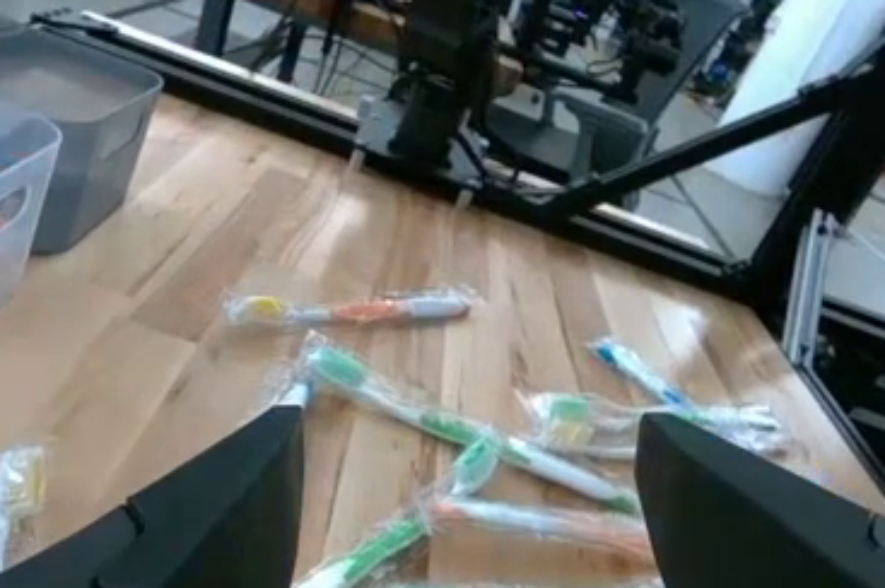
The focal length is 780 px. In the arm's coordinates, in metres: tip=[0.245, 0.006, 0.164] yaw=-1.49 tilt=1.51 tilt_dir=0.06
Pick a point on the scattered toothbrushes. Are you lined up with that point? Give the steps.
Scattered toothbrushes: at (456, 480)
Where the gripper would land, going straight down: below the picture
Error right in the picture ≈ 0.066 m
Error up in the picture ≈ 0.211 m
Picture right, in the arm's axes = (cos(yaw), sin(yaw)) = (cos(-1.49), sin(-1.49)) = (0.081, -0.997)
Picture up, in the arm's axes = (-sin(yaw), cos(yaw)) = (0.997, 0.081)
Move = error right × picture right + error up × picture up = 0.066 × (0.081, -0.997) + 0.211 × (0.997, 0.081) = (0.216, -0.049) m
Target = tip + move = (0.245, 0.006) + (0.216, -0.049) = (0.461, -0.043) m
Length of the move = √(0.216² + (-0.049)²) = 0.221 m
Lined up (within 0.02 m)? 0.221 ≥ 0.02, so no
